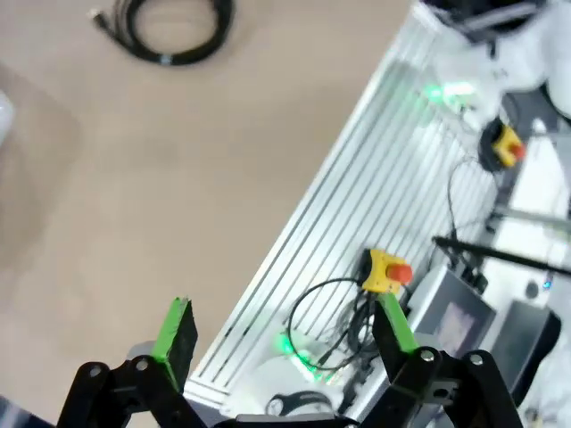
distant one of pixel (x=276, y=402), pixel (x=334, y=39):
Pixel (x=276, y=402)
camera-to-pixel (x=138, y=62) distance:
33 cm
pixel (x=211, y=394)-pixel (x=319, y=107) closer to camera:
Pixel (x=319, y=107)
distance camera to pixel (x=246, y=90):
39 cm
